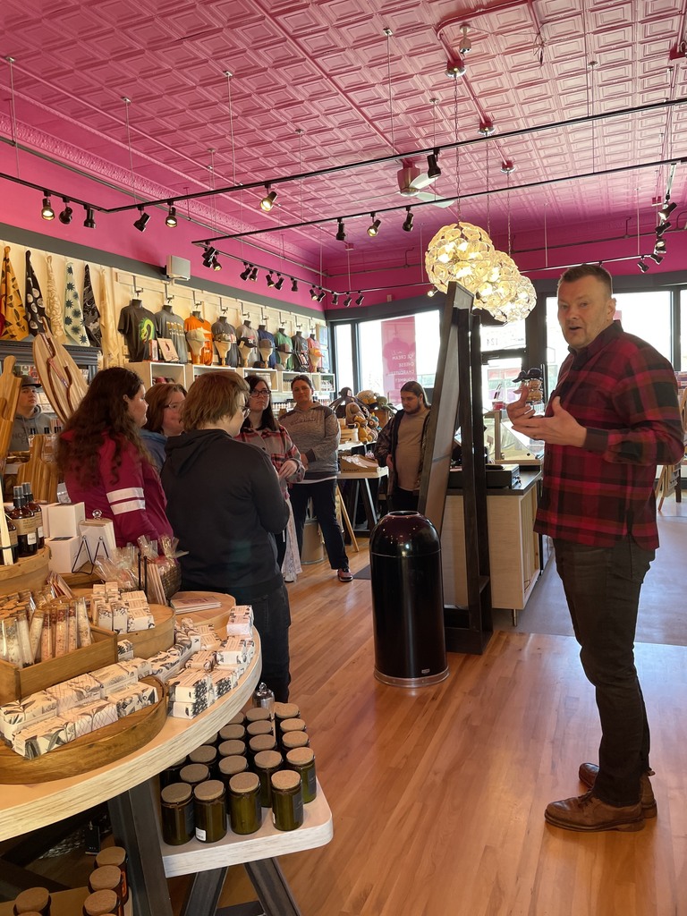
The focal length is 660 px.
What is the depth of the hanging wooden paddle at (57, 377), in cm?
244.9
